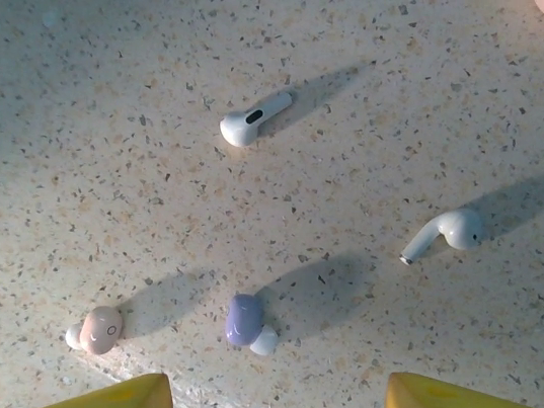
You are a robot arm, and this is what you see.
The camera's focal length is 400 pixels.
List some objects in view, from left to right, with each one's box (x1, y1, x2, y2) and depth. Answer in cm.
- pink round object: [79, 307, 123, 354], 16.9 cm
- white earbud: [220, 92, 293, 147], 16.3 cm
- purple earbud: [225, 295, 279, 355], 15.9 cm
- white earbud: [400, 209, 483, 265], 15.0 cm

